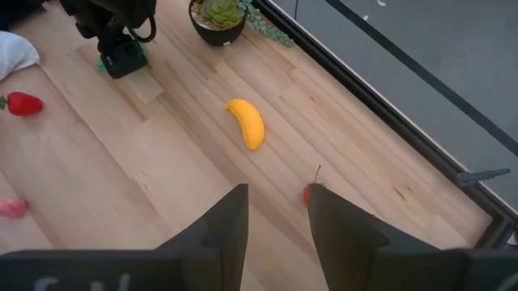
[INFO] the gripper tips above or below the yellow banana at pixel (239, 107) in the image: below
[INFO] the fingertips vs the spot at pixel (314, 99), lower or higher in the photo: lower
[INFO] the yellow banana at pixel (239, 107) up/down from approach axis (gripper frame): down 36 millimetres
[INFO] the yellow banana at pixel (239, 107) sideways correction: left 39 millimetres
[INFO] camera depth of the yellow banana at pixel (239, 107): 431 millimetres
